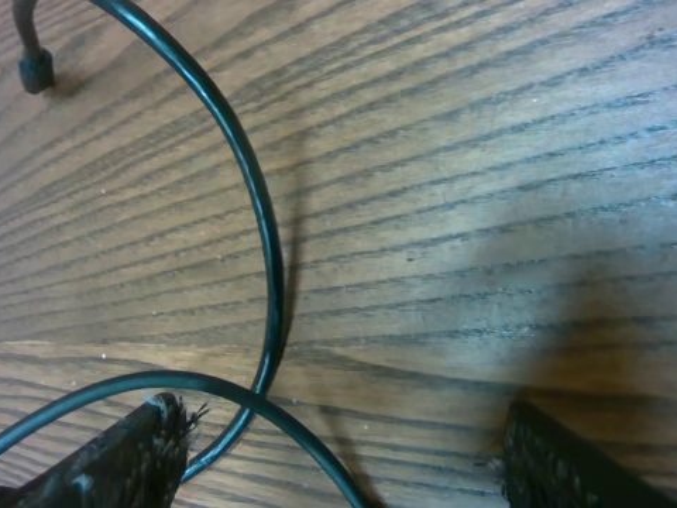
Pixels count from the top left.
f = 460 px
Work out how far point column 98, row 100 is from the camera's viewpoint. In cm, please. About 17.2 centimeters from the camera.
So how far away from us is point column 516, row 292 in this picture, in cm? Roughly 10.0 centimeters from the viewpoint.
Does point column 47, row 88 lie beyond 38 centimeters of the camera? no
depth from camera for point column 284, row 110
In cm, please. The depth is 13.3 centimeters.
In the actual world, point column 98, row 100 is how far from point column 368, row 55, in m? ~0.111 meters
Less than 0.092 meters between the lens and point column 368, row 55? no
